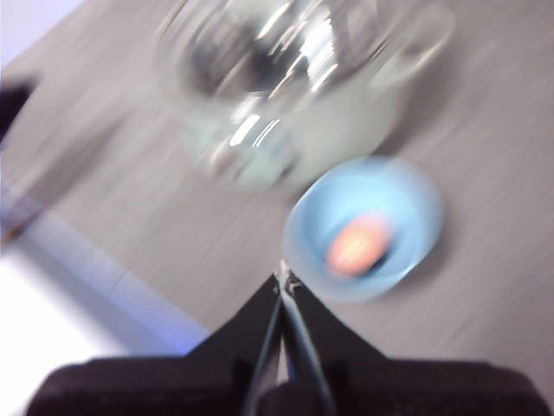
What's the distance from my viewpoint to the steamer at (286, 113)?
12.8 inches
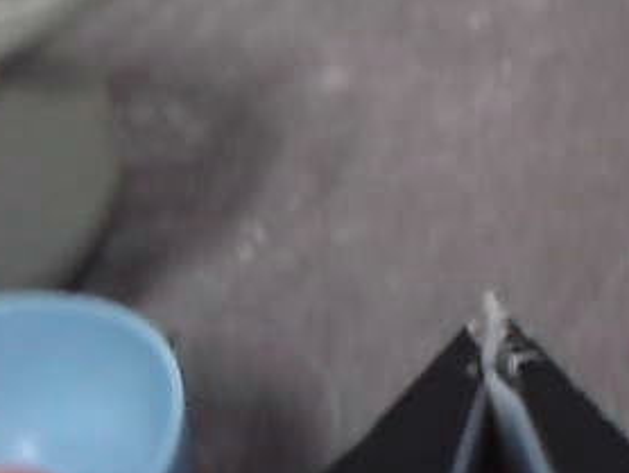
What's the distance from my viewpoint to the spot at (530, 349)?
4.8 inches
